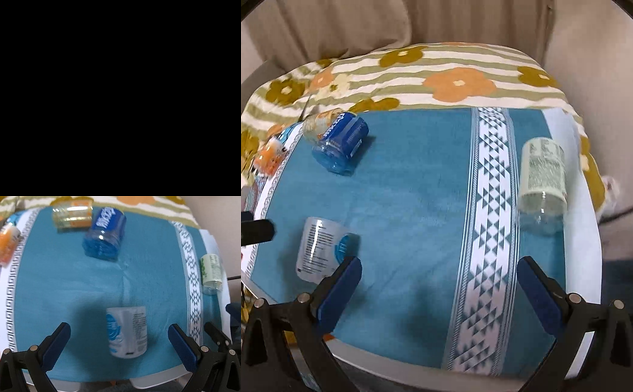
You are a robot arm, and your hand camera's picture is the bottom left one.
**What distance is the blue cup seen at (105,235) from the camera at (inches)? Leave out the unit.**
6.3

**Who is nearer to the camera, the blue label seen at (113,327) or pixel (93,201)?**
blue label seen at (113,327)

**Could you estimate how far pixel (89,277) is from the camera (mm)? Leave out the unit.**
206

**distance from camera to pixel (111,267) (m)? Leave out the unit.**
0.219

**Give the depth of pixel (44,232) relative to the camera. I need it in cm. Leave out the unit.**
19.1

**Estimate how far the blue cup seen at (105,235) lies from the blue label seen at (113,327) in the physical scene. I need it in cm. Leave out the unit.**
13.8

